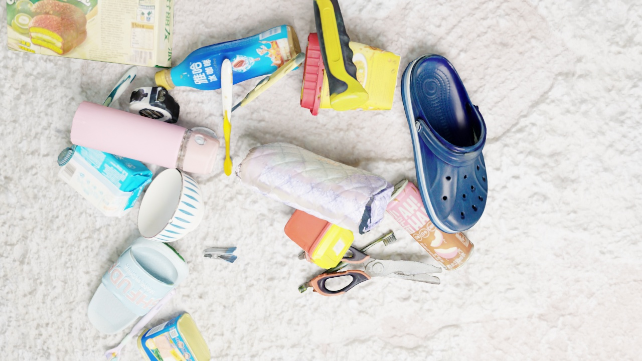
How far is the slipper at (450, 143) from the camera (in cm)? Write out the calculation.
Edges: (432, 54), (464, 231)
Real size across the line of sight ≈ 24.8 cm
Size in pixels = √((464 - 432)² + (231 - 54)²) = 180 px
Focal length ≈ 460 px
Distance = focal length · real size / size in pixels = 460 · 24.8 / 180 = 63.4 cm
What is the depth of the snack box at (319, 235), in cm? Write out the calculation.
Edges: (284, 227), (346, 253)
Real size across the line of sight ≈ 10.1 cm
Size in pixels = √((346 - 284)² + (253 - 227)²) = 67 px
Distance = focal length · real size / size in pixels = 460 · 10.1 / 67 = 69.3 cm
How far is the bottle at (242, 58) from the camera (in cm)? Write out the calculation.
Edges: (156, 83), (298, 42)
Real size across the line of sight ≈ 21.9 cm
Size in pixels = √((298 - 156)² + (83 - 42)²) = 148 px
Distance = focal length · real size / size in pixels = 460 · 21.9 / 148 = 68.1 cm
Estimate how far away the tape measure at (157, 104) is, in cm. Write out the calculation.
Edges: (130, 96), (179, 109)
Real size across the line of sight ≈ 7.8 cm
Size in pixels = √((179 - 130)² + (109 - 96)²) = 51 px
Distance = focal length · real size / size in pixels = 460 · 7.8 / 51 = 70.4 cm
